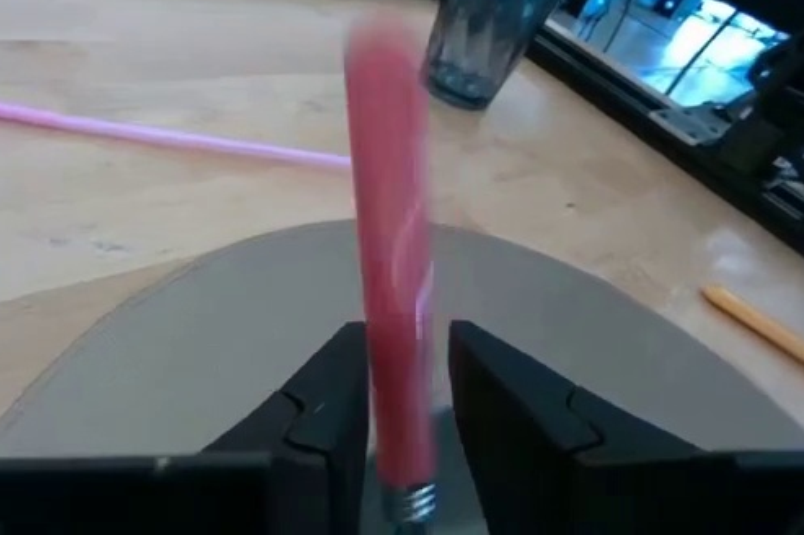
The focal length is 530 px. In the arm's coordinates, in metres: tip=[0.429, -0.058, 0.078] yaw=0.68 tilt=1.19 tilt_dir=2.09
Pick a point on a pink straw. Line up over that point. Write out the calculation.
Pink straw: pixel (172, 137)
Going straight down, the gripper lands at: (404, 339)
Offset right in the image ≈ -0.078 m
Offset up in the image ≈ 0.176 m
Image right, in the arm's axes = (cos(yaw), sin(yaw)) = (cos(0.68), sin(0.68)) = (0.778, 0.629)
Image up, in the arm's axes = (-sin(yaw), cos(yaw)) = (-0.629, 0.778)
Move = offset right * image right + offset up * image up = -0.078 * (0.778, 0.629) + 0.176 * (-0.629, 0.778) = (-0.171, 0.088) m
Target = tip + move = (0.429, -0.058) + (-0.171, 0.088) = (0.258, 0.030) m
Distance to move = sqrt((-0.171)^2 + 0.088^2) = 0.192 m
Lined up before the move (within 0.02 m)? 0.192 >= 0.02, so no
